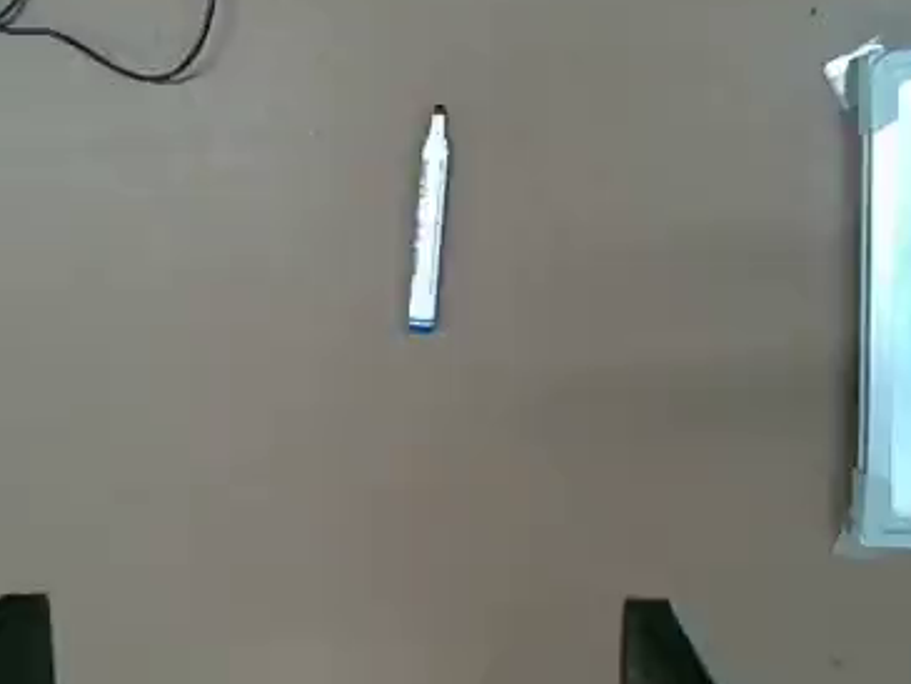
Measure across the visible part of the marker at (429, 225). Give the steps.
Physical span ≈ 13.8 cm
Edge pixels: (421, 333), (439, 104)
Span in pixels = √((439 - 421)² + (333 - 104)²) = 230 px
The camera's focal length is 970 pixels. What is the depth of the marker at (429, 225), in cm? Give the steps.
Distance from the camera = focal length · physical span / span in pixels = 970 · 13.8 / 230 = 58.2 cm
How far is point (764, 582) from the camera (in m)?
0.602
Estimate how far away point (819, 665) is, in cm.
60.7
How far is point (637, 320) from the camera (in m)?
0.588
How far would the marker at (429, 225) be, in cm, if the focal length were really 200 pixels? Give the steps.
Distance from the camera = focal length · physical span / span in pixels = 200 · 13.8 / 230 = 12.0 cm
